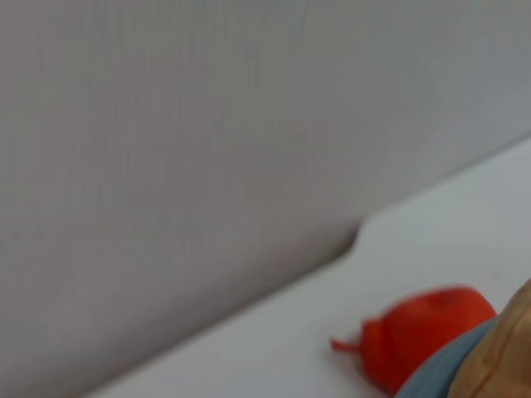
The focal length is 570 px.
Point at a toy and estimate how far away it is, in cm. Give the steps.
Location: (419, 335)
Edges: (360, 369), (465, 286)
Apparent size = √((465 - 360)² + (369 - 286)²) = 134 px
Physical size ≈ 8.2 cm
Depth = focal length · physical size / apparent size = 570 · 8.2 / 134 = 34.9 cm
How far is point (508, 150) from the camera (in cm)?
56.2
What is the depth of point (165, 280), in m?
0.367
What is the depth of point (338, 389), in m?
0.357
